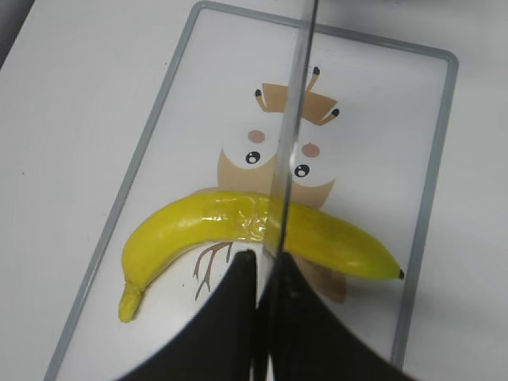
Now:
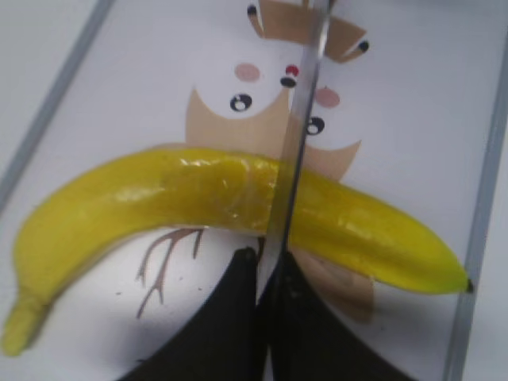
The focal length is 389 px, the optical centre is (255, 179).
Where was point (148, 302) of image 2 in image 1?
[200, 290]
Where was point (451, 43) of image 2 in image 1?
[398, 104]
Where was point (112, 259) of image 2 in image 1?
[177, 264]
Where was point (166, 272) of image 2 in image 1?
[210, 271]
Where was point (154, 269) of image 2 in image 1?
[203, 269]
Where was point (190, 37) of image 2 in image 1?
[219, 118]
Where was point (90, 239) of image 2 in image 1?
[164, 250]
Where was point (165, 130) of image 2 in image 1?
[206, 180]
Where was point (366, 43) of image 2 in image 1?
[337, 110]
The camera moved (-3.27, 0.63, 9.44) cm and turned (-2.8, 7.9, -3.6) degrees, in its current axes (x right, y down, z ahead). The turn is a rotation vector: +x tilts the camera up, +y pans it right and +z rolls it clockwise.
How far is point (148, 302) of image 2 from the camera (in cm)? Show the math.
In image 1: (200, 290)
Lens distortion: small
Corrected for the turn = (200, 290) rotated by (2.8, -7.9, 3.6) degrees = (138, 267)
Shift in y = 267 - 302 = -35 px
Pixels from centre = 267 - 179 = 88 px
Depth = (focal length * move down - pixels from centre * move ahead) / shift = (389 * 0.63 - 88 * 9.44) / (-35) = (245.07 - 830.72) / (-35) = -585.65 / (-35) = 16.7 cm
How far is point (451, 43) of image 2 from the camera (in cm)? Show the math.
In image 1: (398, 104)
Lens distortion: small
Corrected for the turn = (398, 104) rotated by (2.8, -7.9, 3.6) degrees = (346, 95)
Shift in x = 346 - 451 = -105 px
Pixels from centre = 346 - 255 = 91 px
Depth = (focal length * move right - pixels from centre * move ahead) / shift = (389 * (-3.27) - 91 * 9.44) / (-105) = (-1272.03 - 859.04) / (-105) = -2131.07 / (-105) = 20.3 cm
